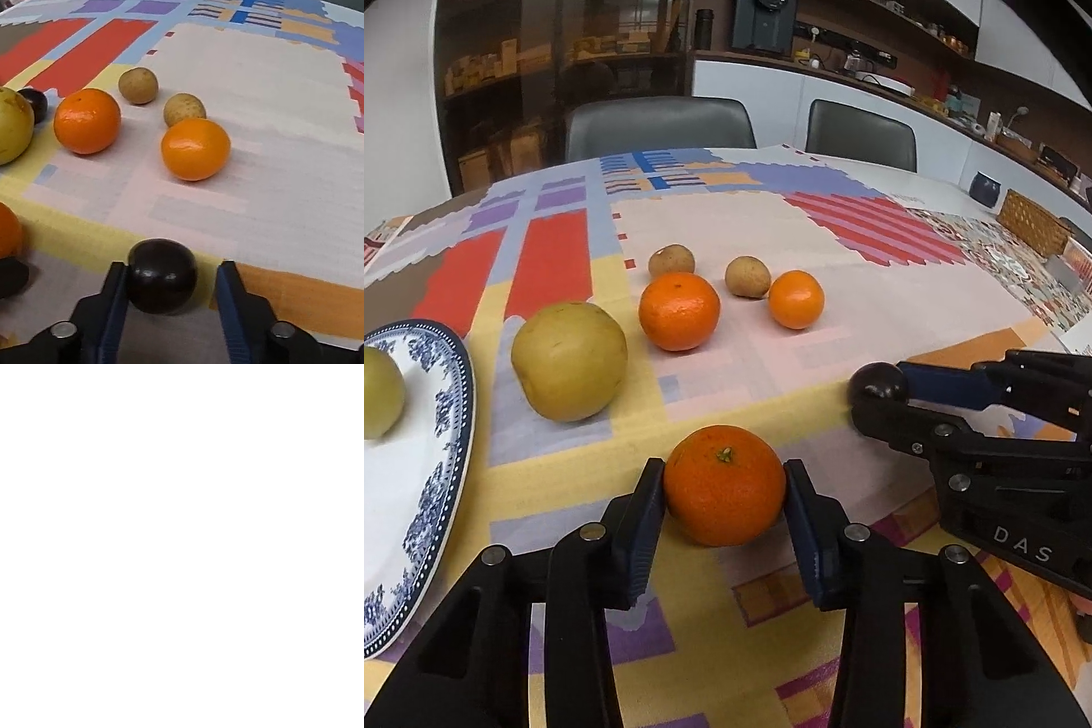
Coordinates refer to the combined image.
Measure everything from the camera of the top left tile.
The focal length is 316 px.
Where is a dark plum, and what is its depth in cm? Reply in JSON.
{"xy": [163, 276], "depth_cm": 10.9}
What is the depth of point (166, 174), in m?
0.172
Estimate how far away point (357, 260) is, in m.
0.133
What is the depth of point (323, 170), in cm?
17.2
